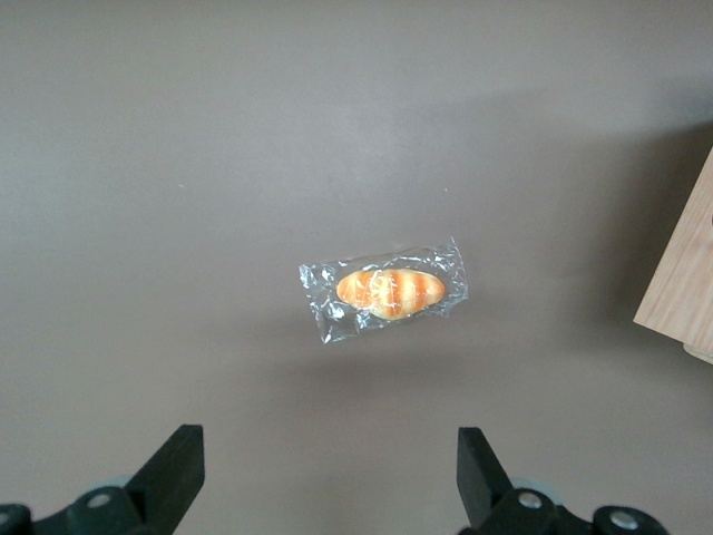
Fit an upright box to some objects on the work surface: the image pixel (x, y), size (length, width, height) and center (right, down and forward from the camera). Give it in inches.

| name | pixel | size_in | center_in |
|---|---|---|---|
| plastic wrapped bread | [349, 298] | [7.7, 3.9, 1.3] | [1.5, 1.0, 20.7] |

